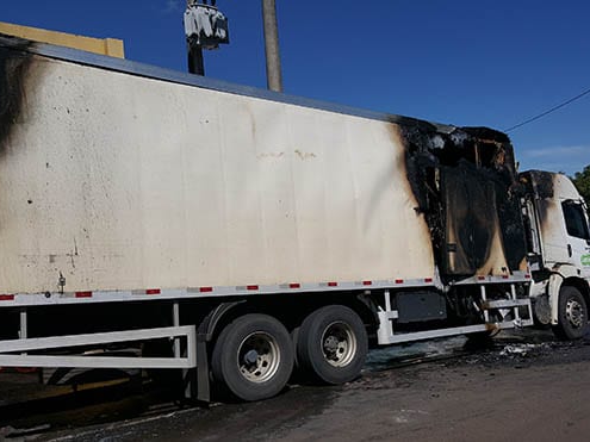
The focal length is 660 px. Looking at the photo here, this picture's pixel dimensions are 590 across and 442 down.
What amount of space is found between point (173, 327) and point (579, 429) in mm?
4025

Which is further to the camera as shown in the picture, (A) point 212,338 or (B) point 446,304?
(B) point 446,304

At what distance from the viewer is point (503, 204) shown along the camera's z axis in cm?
1079

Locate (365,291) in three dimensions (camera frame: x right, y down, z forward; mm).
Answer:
(935, 935, 8712)

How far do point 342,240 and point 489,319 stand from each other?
3.52m

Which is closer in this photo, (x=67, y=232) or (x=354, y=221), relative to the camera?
(x=67, y=232)

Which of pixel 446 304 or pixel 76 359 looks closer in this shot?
pixel 76 359

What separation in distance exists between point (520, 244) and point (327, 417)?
19.2 ft

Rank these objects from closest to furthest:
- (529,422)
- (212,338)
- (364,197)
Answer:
(529,422) → (212,338) → (364,197)

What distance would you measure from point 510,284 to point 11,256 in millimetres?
7931

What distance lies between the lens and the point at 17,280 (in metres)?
5.92

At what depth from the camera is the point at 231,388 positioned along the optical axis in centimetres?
715

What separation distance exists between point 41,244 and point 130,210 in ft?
3.15

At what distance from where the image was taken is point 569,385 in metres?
7.68

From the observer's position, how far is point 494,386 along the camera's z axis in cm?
781

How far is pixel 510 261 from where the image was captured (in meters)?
10.8

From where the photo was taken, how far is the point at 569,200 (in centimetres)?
1229

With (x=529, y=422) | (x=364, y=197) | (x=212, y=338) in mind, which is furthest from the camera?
(x=364, y=197)

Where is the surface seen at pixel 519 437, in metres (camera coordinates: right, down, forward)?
(1.87, 1.81, 5.46)

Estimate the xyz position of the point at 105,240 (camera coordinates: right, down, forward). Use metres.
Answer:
(-1.86, 0.19, 6.47)

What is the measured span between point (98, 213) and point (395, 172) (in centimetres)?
437

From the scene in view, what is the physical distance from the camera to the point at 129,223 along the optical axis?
21.8 ft

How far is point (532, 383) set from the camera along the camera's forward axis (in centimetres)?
794
